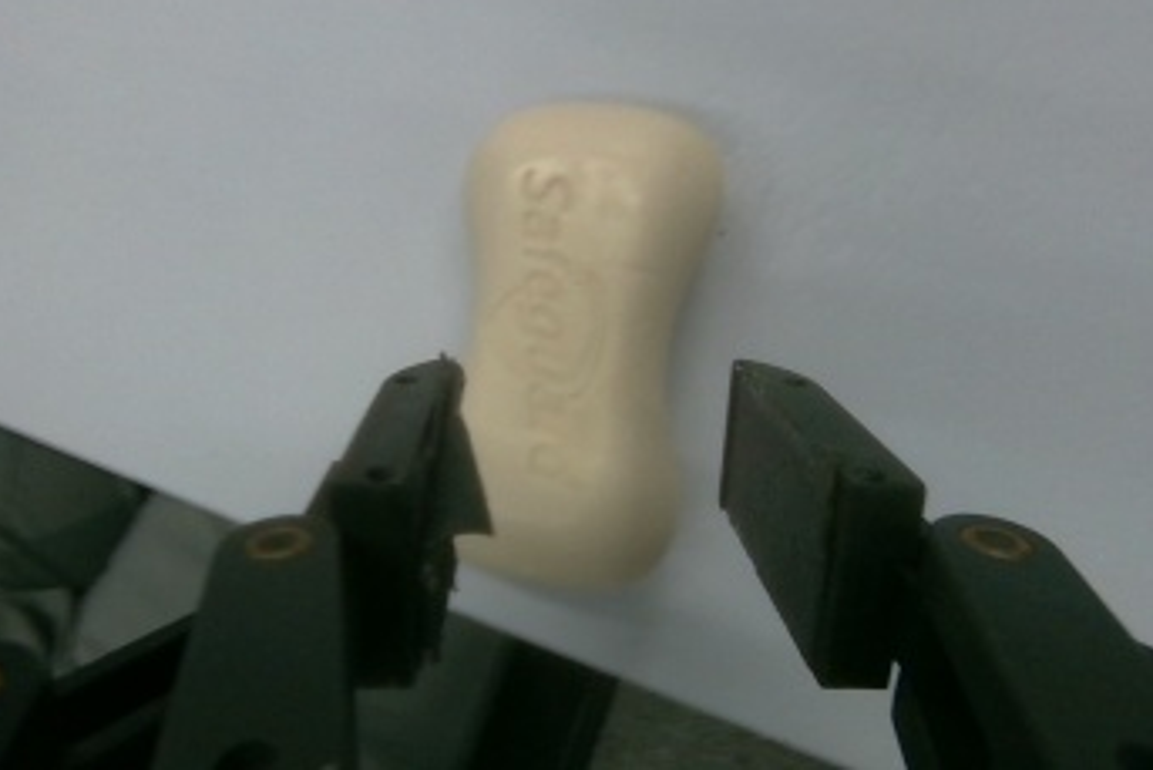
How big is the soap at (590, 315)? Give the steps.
Physical size ≈ 10.1 cm
Opposite edges: (583, 590), (597, 103)
Apparent size = √((597 − 583)² + (590 − 103)²) = 487 px
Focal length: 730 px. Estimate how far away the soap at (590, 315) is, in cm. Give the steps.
Distance from the camera = focal length × physical size / apparent size = 730 × 10.1 / 487 = 15.1 cm
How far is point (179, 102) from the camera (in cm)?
19.7
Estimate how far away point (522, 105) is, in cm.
17.5
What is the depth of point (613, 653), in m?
0.173
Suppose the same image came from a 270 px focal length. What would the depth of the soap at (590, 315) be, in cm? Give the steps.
Distance from the camera = focal length × physical size / apparent size = 270 × 10.1 / 487 = 5.6 cm
